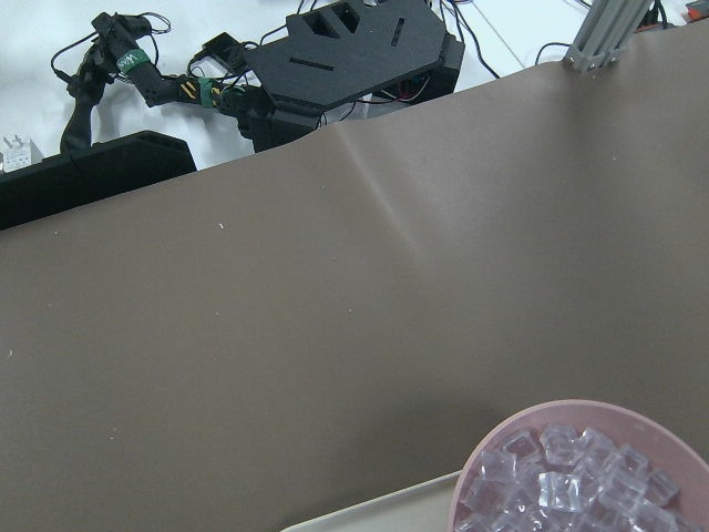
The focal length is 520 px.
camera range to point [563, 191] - 0.561 m
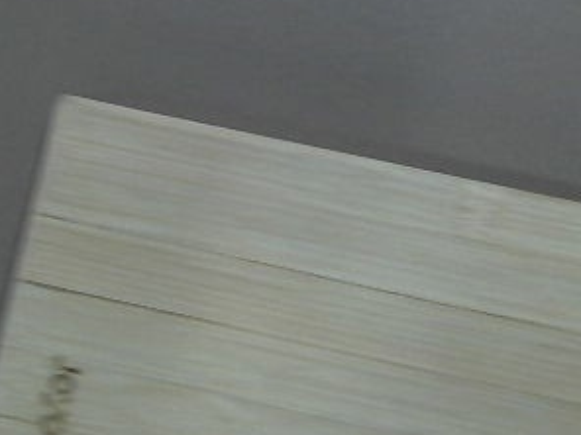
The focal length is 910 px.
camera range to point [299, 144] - 0.320 m
